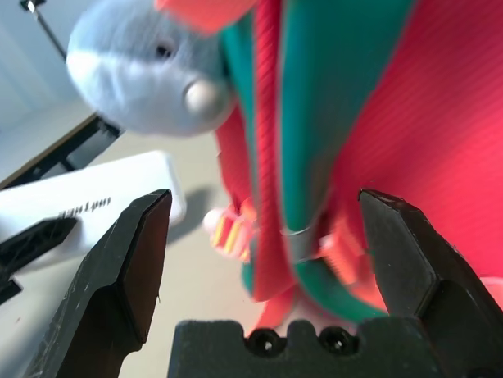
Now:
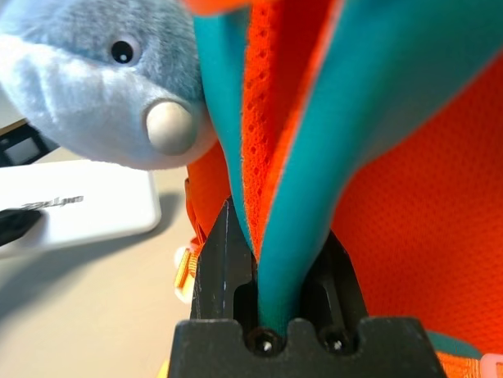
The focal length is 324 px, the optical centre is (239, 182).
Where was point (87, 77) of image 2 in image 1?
[143, 71]
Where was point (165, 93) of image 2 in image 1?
[198, 75]
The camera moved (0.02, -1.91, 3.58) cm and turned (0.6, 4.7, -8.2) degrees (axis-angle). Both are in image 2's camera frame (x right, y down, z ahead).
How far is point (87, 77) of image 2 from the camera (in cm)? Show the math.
In image 1: (143, 71)
Lens distortion: small
Without the rotation = (143, 71) rotated by (-0.6, -4.7, 8.2) degrees = (131, 57)
Disparity in x = 131 - 87 = 44 px
Pixels from centre = 131 - 239 = -108 px
Depth = (focal length * move right - pixels from centre * move ahead) / disparity = (324 * 0.02 - (-108) * 3.58) / 44 = (6.48 - (-386.64)) / 44 = 393.12 / 44 = 8.9 cm
